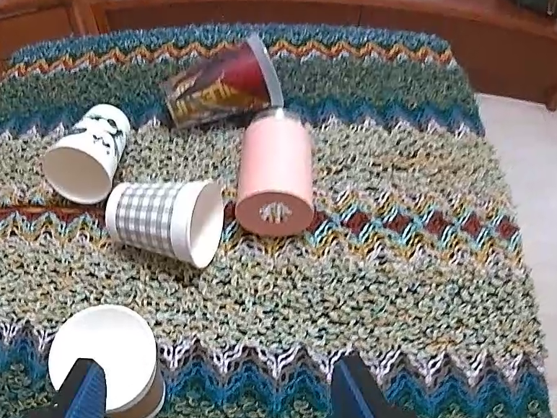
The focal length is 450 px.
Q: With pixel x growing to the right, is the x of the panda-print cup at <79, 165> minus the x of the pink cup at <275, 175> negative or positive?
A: negative
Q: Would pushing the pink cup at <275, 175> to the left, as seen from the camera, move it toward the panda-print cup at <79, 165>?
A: yes
